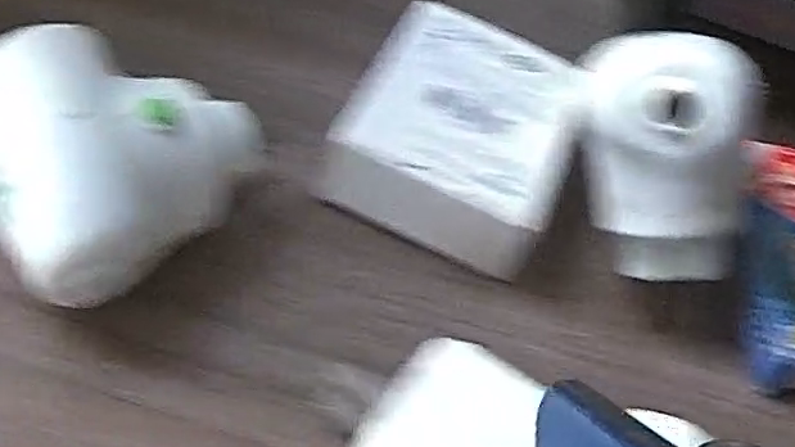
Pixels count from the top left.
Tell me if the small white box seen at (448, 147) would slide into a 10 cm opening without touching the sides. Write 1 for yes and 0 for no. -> 1
